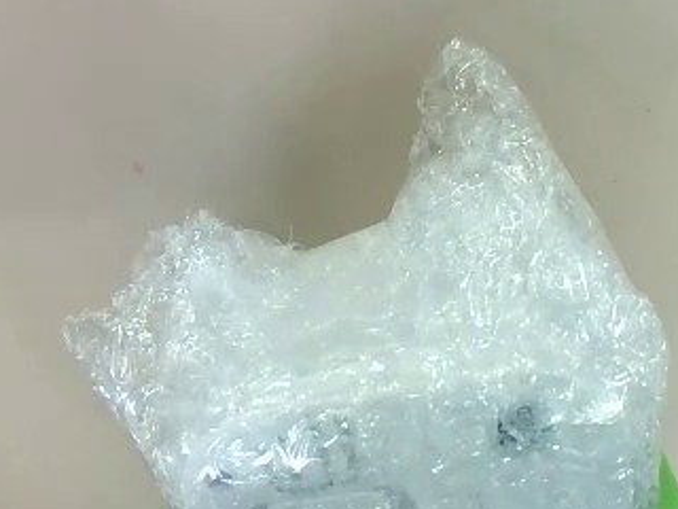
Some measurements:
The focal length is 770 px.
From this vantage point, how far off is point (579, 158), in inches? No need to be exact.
11 inches

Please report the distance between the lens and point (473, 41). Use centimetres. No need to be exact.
26 centimetres

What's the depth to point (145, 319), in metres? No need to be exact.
0.12 metres

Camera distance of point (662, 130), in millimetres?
262 millimetres

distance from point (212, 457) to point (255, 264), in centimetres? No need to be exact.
3 centimetres

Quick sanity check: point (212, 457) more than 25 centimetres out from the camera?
no

